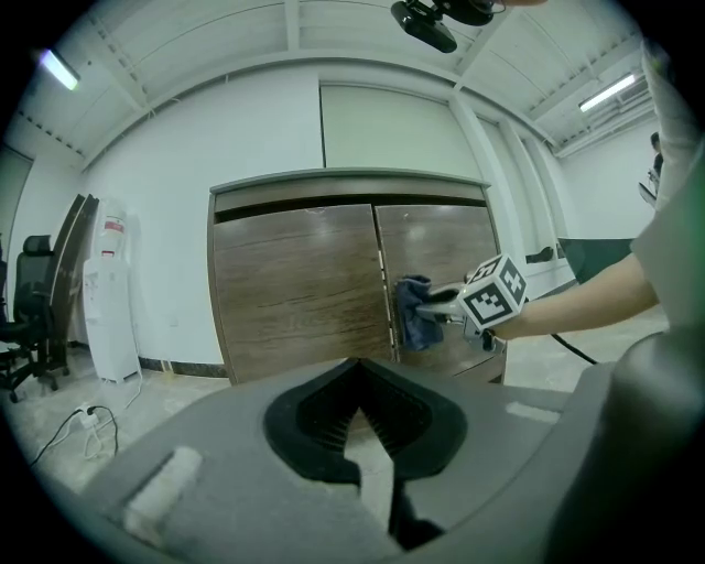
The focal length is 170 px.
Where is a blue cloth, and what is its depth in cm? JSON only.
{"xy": [422, 334], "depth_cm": 30.8}
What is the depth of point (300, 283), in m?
0.323
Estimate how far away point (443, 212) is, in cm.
38.0
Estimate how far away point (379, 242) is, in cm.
35.6
